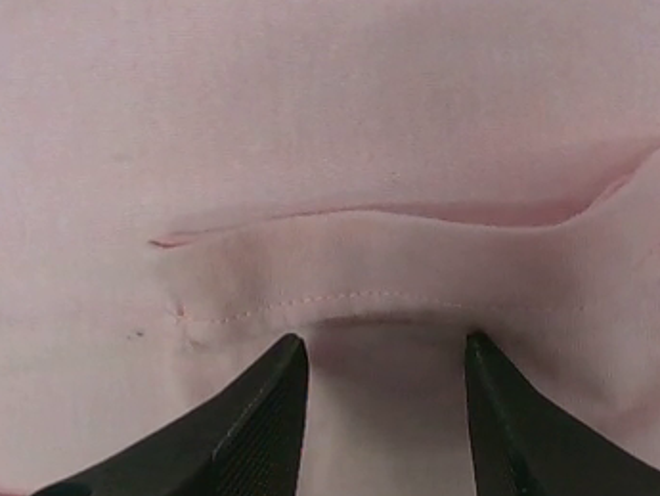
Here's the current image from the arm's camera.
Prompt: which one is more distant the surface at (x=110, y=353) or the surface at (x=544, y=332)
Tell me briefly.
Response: the surface at (x=110, y=353)

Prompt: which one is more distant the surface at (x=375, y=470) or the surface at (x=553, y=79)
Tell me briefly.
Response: the surface at (x=375, y=470)

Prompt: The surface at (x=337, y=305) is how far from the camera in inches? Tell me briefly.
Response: Roughly 6.2 inches from the viewpoint.

